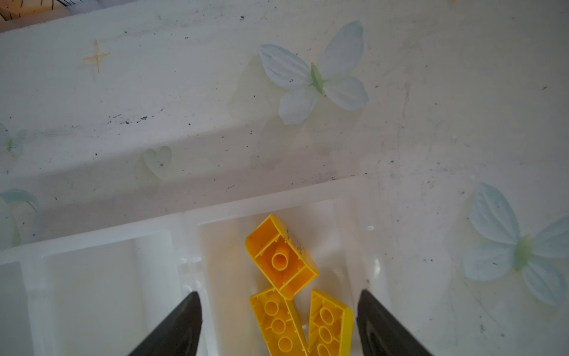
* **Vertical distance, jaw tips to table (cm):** 10.9
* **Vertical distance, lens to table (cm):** 20.4
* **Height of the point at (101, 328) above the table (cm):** 5.1
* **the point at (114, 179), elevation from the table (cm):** 0.0
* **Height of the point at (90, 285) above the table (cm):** 5.5
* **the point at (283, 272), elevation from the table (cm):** 4.1
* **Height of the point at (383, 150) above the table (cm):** 0.0
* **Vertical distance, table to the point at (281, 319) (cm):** 2.7
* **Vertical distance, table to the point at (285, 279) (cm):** 4.3
